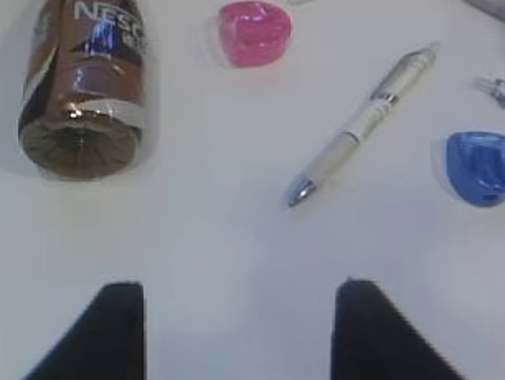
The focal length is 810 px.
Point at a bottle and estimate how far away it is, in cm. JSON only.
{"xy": [83, 96], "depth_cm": 36.8}
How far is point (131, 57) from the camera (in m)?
0.39
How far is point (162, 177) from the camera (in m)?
0.42
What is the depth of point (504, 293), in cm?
40.9
